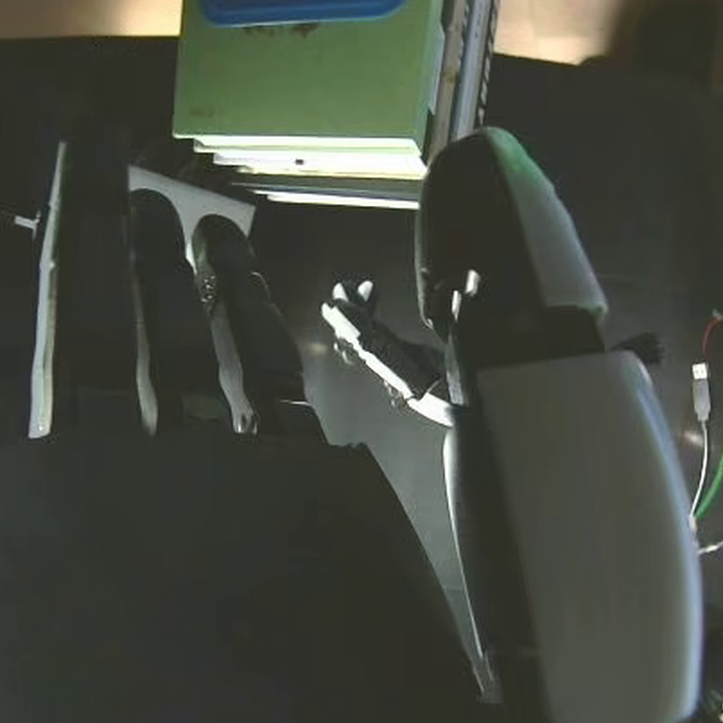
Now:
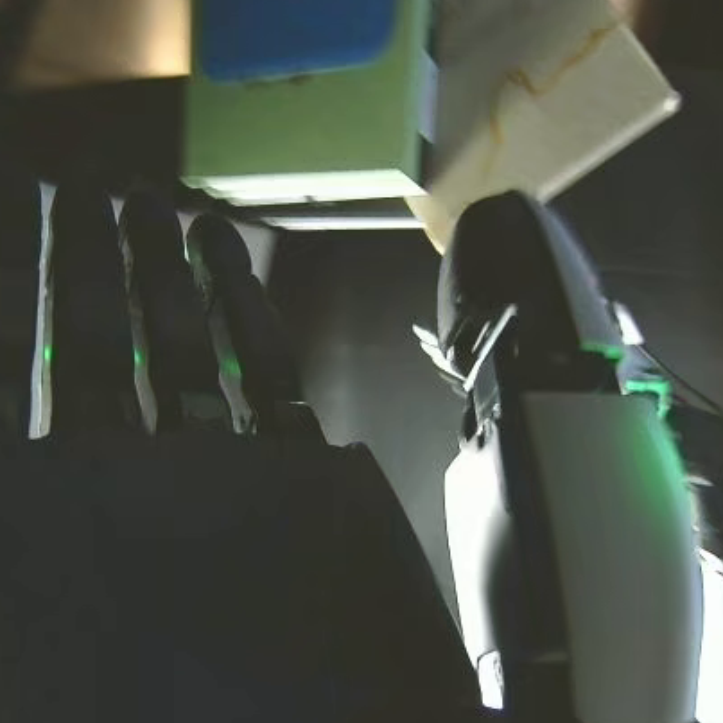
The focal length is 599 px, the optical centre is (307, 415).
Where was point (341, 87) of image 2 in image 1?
[351, 40]
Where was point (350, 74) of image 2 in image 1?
[362, 28]
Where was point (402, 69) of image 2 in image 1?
[421, 27]
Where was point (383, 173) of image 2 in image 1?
[390, 141]
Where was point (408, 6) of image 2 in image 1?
out of view
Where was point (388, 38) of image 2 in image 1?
out of view
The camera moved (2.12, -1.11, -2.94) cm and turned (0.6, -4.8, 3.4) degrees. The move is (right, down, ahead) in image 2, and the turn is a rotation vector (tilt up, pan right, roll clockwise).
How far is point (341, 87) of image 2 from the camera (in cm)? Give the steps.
Same point in image 1: (351, 40)
Lens distortion: small
With the camera's turn undone = (351, 40) rotated by (-0.6, 4.8, -3.4) degrees = (379, 42)
Disparity in y = 42 - 87 = -45 px
Pixels from centre = 42 - 415 = -373 px
Depth = (focal length * move down - pixels from centre * move ahead) / disparity = (599 * (-1.11) - (-373) * (-2.94)) / (-45) = (-664.89 - 1096.62) / (-45) = -1761.51 / (-45) = 39.1 cm
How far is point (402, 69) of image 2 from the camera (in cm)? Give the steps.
Same point in image 1: (421, 27)
Lens distortion: too large to triangulate
Depth by eye ≈ 37.2 cm
